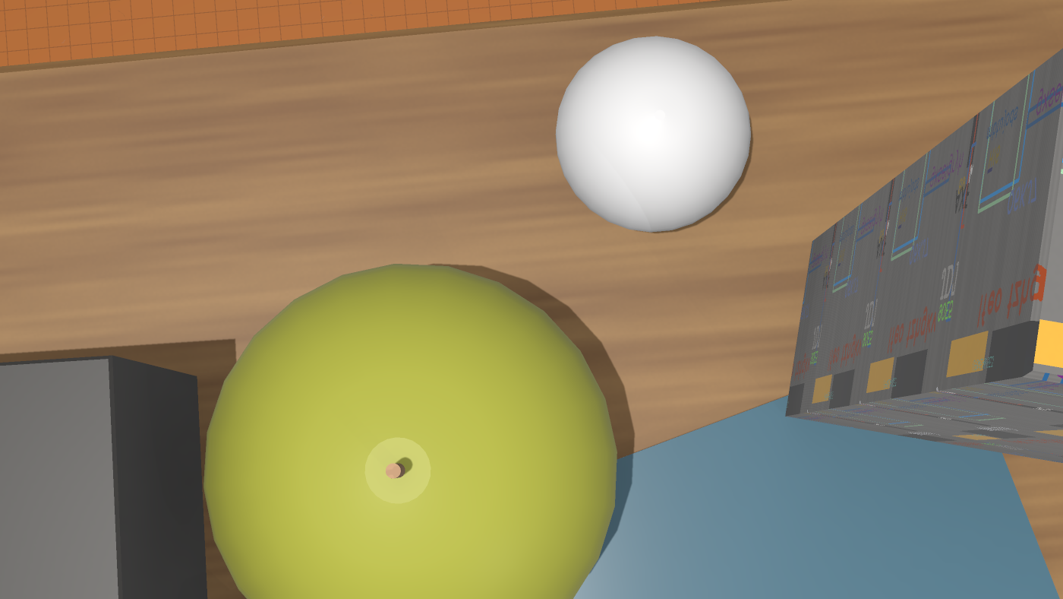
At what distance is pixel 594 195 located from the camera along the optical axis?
346 mm

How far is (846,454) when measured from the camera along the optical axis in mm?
367

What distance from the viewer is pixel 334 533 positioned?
0.970 feet

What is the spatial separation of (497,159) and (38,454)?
12.6cm

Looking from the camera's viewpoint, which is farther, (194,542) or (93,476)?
(194,542)

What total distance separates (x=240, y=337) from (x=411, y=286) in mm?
71

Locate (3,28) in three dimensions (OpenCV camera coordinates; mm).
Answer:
(-408, -209, 1339)

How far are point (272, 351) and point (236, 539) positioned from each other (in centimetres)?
3.4

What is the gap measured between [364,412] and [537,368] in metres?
0.032

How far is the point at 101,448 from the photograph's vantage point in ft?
0.954

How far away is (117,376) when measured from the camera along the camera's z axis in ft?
0.969

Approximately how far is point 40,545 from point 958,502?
7.42 inches

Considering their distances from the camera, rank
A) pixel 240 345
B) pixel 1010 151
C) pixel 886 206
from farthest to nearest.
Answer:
pixel 240 345
pixel 886 206
pixel 1010 151

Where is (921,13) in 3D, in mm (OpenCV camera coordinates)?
(85, -62, 377)

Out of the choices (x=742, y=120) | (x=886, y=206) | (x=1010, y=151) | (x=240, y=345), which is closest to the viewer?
(x=1010, y=151)

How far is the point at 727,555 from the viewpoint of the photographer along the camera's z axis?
365 mm

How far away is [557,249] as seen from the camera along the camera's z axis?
0.373 m

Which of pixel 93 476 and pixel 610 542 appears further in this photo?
pixel 610 542

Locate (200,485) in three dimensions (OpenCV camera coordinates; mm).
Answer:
(-69, 39, 364)

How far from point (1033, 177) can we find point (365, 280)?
5.83 inches

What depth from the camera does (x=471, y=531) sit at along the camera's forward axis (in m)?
0.296

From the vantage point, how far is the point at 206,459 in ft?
1.052
